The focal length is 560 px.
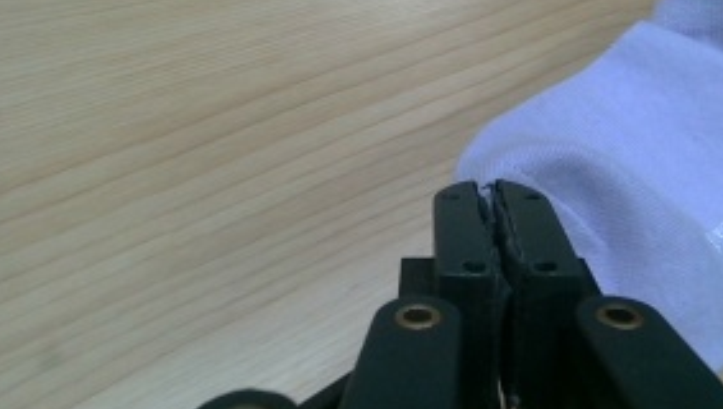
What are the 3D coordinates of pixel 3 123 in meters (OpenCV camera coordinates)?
(-0.121, -0.028, 0.204)

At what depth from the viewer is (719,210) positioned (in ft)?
0.451

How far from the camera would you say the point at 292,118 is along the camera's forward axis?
0.209 meters

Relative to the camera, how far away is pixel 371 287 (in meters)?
0.177

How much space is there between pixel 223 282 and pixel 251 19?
0.113 metres

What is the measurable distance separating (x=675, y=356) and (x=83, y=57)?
223 millimetres

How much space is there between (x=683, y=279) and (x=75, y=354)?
0.161 metres

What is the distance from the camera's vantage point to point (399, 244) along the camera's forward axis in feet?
0.607

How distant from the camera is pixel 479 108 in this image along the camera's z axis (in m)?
0.213

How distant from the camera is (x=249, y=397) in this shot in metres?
0.064

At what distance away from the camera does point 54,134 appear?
203 mm

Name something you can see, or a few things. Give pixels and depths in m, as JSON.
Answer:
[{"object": "sock", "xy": [706, 146], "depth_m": 0.152}]

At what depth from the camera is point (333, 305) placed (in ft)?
0.573

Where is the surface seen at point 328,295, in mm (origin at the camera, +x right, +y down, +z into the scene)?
(-10, 28, 176)

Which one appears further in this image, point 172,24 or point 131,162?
point 172,24

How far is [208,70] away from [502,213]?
0.157 meters

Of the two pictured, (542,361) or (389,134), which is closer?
(542,361)

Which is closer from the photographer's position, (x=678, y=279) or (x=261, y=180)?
(x=678, y=279)
